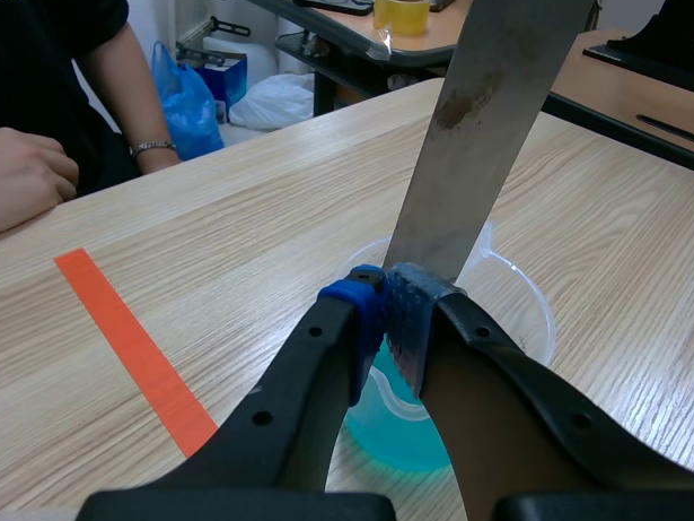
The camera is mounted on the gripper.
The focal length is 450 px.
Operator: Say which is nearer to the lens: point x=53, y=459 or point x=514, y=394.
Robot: Point x=514, y=394, it seems.
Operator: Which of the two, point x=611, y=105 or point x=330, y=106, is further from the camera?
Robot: That's point x=330, y=106.
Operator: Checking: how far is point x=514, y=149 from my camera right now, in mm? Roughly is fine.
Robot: About 125 mm.
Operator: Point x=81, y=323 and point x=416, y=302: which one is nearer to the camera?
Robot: point x=416, y=302
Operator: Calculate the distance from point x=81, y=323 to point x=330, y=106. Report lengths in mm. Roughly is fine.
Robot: Looks like 881 mm.
